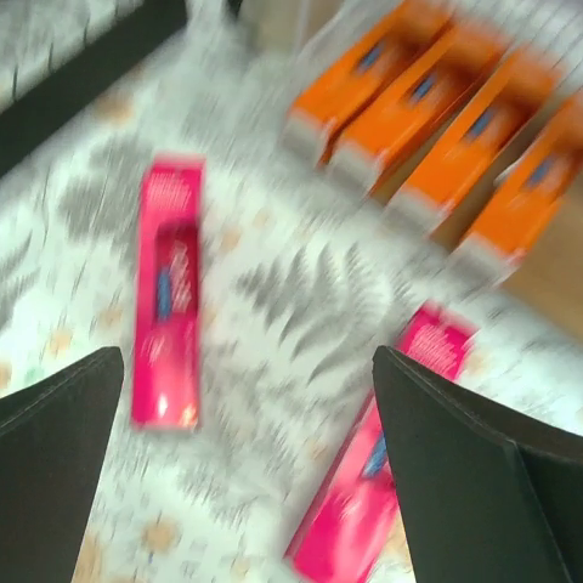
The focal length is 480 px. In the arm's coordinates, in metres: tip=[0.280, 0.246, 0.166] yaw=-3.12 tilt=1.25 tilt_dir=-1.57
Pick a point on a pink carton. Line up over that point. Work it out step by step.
Pink carton: pixel (165, 395)
Spot straight below the gripper: (237, 420)
Error right in the image ≈ -0.039 m
Error up in the image ≈ 0.008 m
Image right, in the arm's axes = (cos(yaw), sin(yaw)) = (cos(-3.12), sin(-3.12)) = (-1.000, -0.022)
Image up, in the arm's axes = (-sin(yaw), cos(yaw)) = (0.022, -1.000)
Move = error right × image right + error up × image up = -0.039 × (-1.000, -0.022) + 0.008 × (0.022, -1.000) = (0.039, -0.007) m
Target = tip + move = (0.280, 0.246) + (0.039, -0.007) = (0.319, 0.239) m
Distance to move = √(0.039² + (-0.007)²) = 0.040 m
Lined up before the move (within 0.02 m)? 0.040 ≥ 0.02, so no
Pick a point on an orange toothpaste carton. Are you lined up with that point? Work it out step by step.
Orange toothpaste carton: pixel (524, 205)
Spot straight below the gripper: (237, 420)
Error right in the image ≈ 0.179 m
Error up in the image ≈ 0.126 m
Image right, in the arm's axes = (cos(yaw), sin(yaw)) = (cos(-3.12), sin(-3.12)) = (-1.000, -0.022)
Image up, in the arm's axes = (-sin(yaw), cos(yaw)) = (0.022, -1.000)
Move = error right × image right + error up × image up = 0.179 × (-1.000, -0.022) + 0.126 × (0.022, -1.000) = (-0.176, -0.130) m
Target = tip + move = (0.280, 0.246) + (-0.176, -0.130) = (0.104, 0.116) m
Distance to move = √((-0.176)² + (-0.130)²) = 0.219 m
Lined up (within 0.02 m)? 0.219 ≥ 0.02, so no
